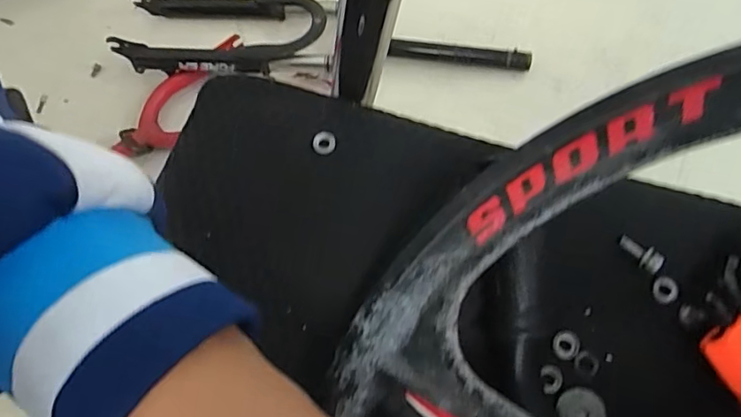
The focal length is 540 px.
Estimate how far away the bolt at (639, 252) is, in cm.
27.0
